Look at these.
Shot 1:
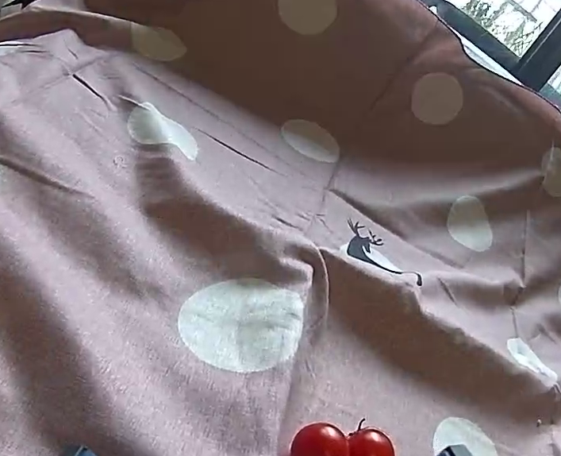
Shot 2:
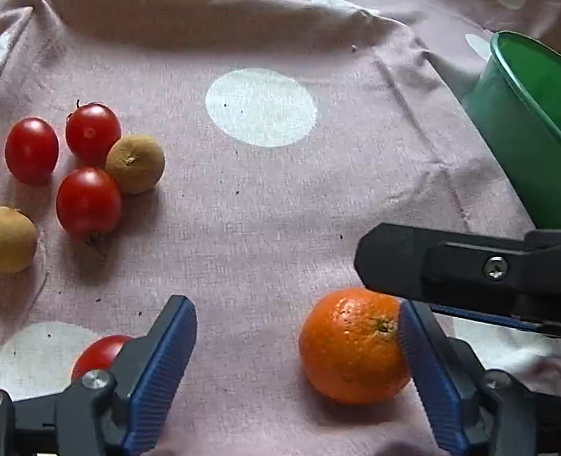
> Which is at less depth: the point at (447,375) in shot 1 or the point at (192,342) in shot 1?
Should be the point at (192,342) in shot 1.
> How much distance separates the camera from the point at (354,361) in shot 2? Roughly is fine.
Depth: 11 centimetres.
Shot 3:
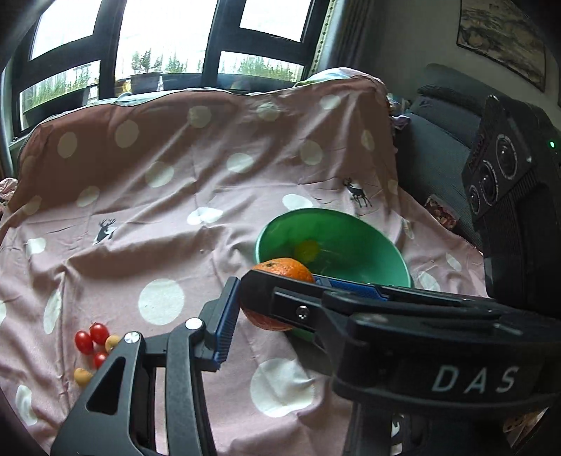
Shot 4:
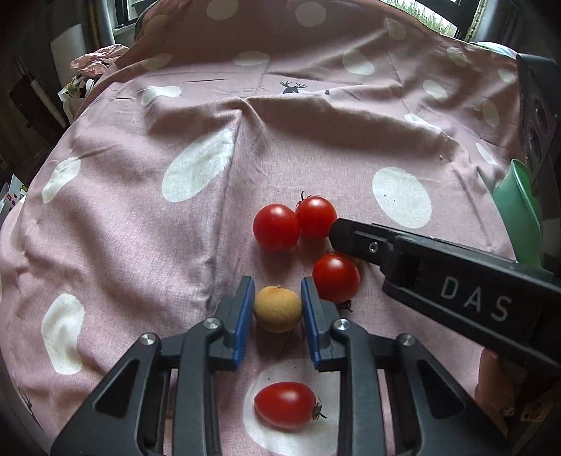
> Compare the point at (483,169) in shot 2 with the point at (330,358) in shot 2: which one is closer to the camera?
That would be the point at (330,358) in shot 2.
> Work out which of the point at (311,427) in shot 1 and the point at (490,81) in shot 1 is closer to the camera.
The point at (311,427) in shot 1, I think.
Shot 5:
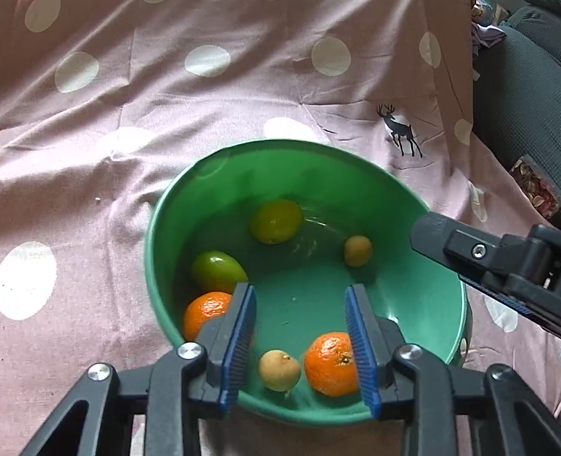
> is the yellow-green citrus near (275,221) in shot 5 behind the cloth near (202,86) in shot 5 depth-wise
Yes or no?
no
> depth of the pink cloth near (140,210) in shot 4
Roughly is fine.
Close to 13 centimetres.
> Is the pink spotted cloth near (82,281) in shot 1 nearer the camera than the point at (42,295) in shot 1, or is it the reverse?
The point at (42,295) in shot 1 is closest.
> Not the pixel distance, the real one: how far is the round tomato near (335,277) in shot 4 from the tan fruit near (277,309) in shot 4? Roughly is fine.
It's about 4 centimetres.
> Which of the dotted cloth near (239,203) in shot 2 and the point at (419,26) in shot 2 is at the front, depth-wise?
The dotted cloth near (239,203) in shot 2, it seems.
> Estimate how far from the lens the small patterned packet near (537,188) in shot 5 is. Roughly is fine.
Close to 41 centimetres.
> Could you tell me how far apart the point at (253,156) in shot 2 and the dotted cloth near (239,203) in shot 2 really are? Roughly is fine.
That's roughly 3 centimetres.
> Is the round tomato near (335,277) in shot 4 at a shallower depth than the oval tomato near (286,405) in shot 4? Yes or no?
no
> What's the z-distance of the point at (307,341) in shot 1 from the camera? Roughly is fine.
I'd say 27 centimetres.
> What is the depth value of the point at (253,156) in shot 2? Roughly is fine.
Its depth is about 20 centimetres.
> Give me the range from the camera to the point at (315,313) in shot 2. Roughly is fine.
I'd say 13 centimetres.
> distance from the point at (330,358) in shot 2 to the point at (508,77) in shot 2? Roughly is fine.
18 centimetres
